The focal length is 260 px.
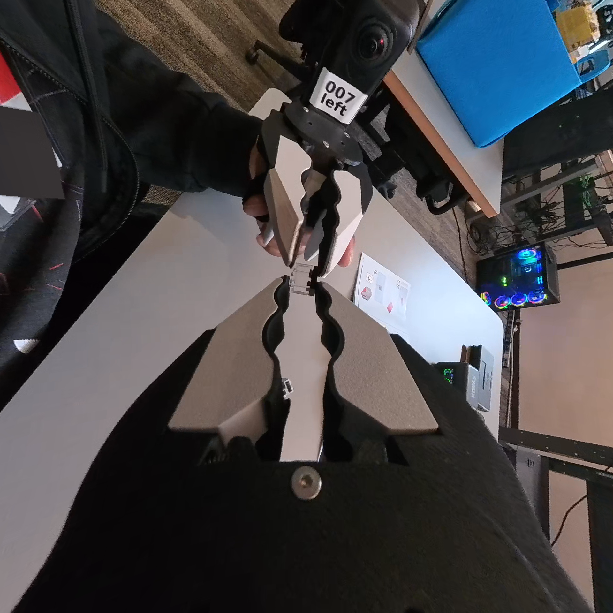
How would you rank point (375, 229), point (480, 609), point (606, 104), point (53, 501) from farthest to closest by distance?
1. point (606, 104)
2. point (375, 229)
3. point (53, 501)
4. point (480, 609)

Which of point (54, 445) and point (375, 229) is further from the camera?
point (375, 229)

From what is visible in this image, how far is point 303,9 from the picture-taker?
1.003 m

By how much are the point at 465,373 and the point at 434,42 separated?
0.948 m

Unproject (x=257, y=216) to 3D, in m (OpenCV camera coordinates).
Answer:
(-0.039, -0.072, 0.208)

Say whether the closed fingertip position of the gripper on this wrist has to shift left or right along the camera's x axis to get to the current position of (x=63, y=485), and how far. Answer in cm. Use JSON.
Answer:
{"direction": "left", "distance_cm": 19.1}

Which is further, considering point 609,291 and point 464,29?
point 609,291

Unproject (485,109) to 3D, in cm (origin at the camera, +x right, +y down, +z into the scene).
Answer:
(57.5, -63.2, 82.6)

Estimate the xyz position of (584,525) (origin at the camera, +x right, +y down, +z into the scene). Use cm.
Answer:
(178.8, 140.9, 165.3)

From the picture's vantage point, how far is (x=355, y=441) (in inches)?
2.84

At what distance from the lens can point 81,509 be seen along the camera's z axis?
49 millimetres

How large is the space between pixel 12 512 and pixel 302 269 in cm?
27.6

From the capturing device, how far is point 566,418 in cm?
201.4

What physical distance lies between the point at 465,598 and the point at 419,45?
3.816 feet

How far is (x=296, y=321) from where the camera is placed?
346mm

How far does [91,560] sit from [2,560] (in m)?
0.267

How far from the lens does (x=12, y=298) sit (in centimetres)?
19.9

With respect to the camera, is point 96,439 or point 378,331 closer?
point 378,331

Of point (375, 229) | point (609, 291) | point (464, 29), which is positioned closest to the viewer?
point (375, 229)

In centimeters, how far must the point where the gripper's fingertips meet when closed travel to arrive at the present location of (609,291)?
327.8

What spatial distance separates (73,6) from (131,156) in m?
0.093

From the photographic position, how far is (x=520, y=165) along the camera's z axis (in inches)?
40.85

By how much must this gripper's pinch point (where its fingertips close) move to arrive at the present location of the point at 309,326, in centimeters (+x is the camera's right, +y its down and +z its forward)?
(0.5, 4.2, 20.3)

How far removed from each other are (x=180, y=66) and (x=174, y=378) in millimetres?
1638

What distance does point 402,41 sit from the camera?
0.536 feet

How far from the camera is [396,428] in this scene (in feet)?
0.213

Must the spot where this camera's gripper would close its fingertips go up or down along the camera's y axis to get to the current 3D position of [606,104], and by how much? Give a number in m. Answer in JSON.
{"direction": "up", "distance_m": 0.762}
